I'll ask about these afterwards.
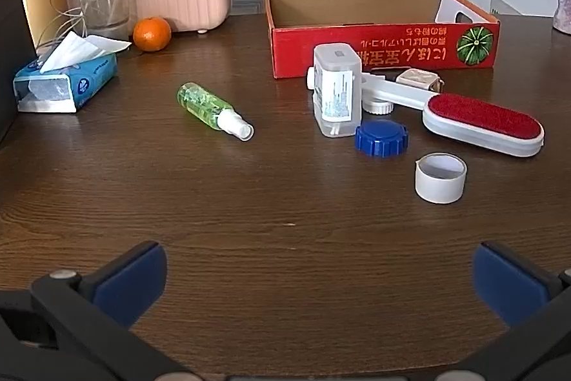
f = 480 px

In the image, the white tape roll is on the right.
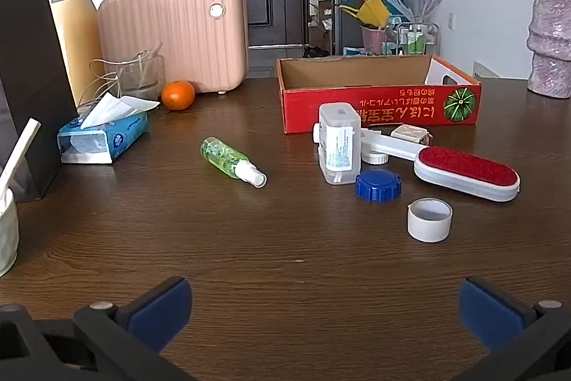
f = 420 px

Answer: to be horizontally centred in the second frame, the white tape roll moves left.
